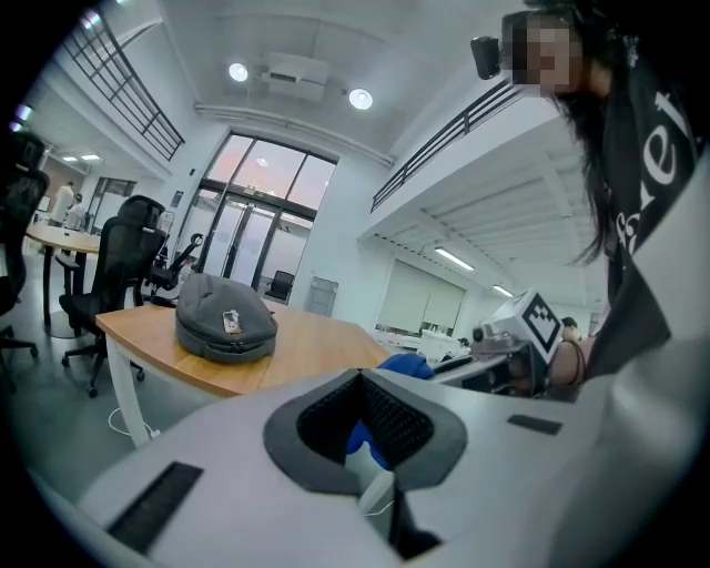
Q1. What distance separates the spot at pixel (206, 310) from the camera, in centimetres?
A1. The camera is 35.0 centimetres from the spot at pixel (206, 310).

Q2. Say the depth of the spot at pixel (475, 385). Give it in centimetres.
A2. The depth is 12.3 centimetres.

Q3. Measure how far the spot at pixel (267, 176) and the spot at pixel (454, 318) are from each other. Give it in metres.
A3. approx 7.329 metres

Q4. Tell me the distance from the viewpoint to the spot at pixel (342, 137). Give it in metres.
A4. Maybe 3.562 metres.

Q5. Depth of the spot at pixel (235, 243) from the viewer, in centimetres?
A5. Depth: 373.8 centimetres.

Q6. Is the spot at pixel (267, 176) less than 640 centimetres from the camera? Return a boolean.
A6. true

